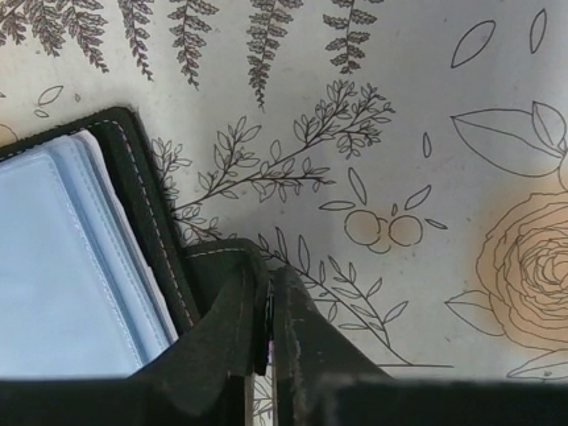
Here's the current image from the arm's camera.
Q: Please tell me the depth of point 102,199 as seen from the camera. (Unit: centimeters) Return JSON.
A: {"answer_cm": 14.9}
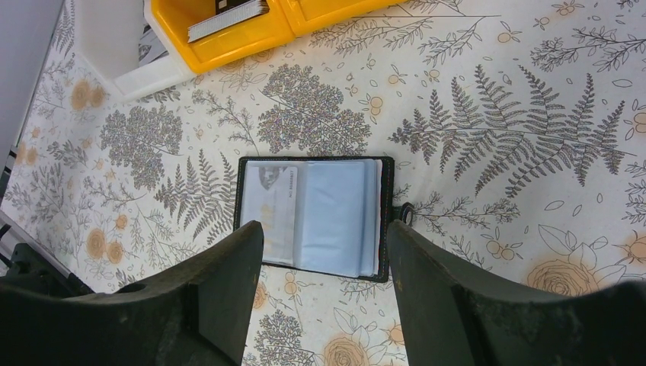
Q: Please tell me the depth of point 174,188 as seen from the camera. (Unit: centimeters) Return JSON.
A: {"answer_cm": 37.9}
